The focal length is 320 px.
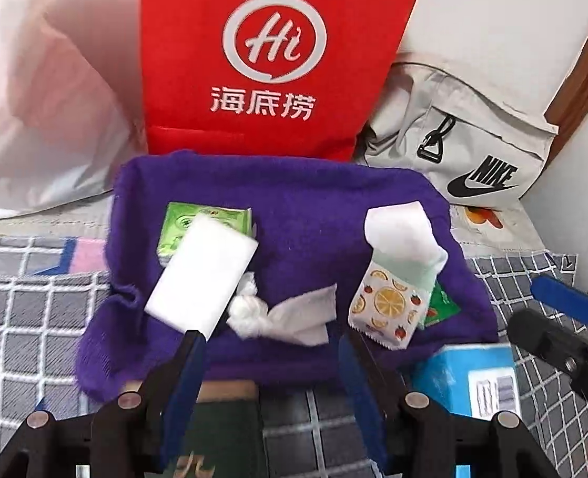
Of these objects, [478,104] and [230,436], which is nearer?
[230,436]

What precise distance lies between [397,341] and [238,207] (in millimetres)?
192

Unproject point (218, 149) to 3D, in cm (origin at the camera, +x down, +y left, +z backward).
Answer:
(-9.2, 7.6, -31.7)

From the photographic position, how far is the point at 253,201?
319 millimetres

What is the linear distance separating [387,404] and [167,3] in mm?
280

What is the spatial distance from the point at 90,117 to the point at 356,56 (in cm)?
24.0

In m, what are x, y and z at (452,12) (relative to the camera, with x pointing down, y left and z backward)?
(-0.313, -0.223, -0.324)

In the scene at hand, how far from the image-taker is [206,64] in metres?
0.240

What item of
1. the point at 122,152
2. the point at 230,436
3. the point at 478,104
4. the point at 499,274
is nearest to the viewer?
the point at 230,436

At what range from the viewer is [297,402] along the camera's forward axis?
0.220 m

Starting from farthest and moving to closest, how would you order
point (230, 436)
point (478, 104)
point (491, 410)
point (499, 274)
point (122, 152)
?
point (499, 274), point (478, 104), point (122, 152), point (491, 410), point (230, 436)

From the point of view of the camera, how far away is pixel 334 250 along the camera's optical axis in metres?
0.312

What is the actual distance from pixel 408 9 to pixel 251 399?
321 mm

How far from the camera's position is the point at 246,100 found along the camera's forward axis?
0.906ft

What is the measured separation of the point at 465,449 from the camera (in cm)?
6.2

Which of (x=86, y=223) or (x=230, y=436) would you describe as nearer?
(x=230, y=436)

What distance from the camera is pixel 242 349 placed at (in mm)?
230

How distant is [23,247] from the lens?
0.728ft

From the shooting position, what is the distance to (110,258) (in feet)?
0.689

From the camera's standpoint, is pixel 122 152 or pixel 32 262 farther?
pixel 122 152

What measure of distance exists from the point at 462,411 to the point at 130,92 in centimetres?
42.2

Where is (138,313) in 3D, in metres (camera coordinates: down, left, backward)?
(0.052, 0.110, -0.206)

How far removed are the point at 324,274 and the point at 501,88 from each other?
1.561 feet
